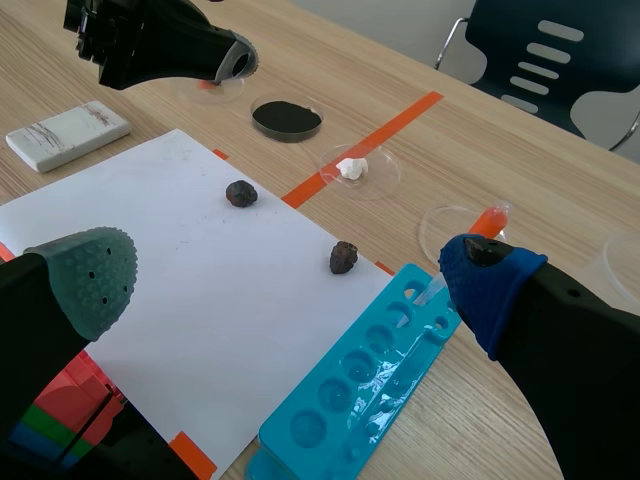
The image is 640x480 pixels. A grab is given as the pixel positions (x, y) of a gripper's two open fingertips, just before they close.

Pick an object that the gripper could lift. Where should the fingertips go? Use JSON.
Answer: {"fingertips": [[349, 155], [357, 191]]}

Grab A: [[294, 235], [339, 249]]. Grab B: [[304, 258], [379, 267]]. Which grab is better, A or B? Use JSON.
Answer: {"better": "B", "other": "finger_hits_object"}

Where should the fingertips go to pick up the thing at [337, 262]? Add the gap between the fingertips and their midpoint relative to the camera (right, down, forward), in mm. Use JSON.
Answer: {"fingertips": [[318, 254], [366, 267]], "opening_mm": 44, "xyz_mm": [14, 21, 347]}

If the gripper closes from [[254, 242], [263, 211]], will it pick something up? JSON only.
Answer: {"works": false, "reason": "misses"}

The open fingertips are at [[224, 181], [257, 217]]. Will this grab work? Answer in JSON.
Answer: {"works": true}

